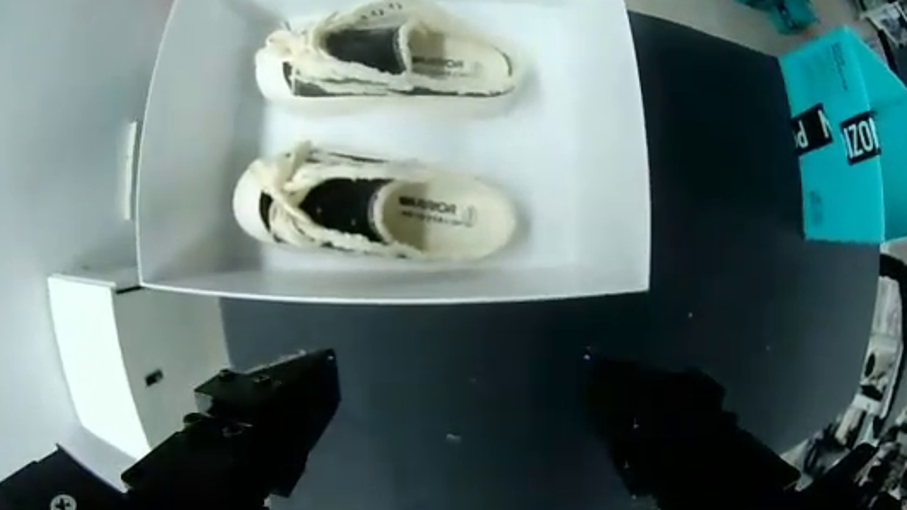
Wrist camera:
the shoe seen at (307, 198) measured width = 8 cm
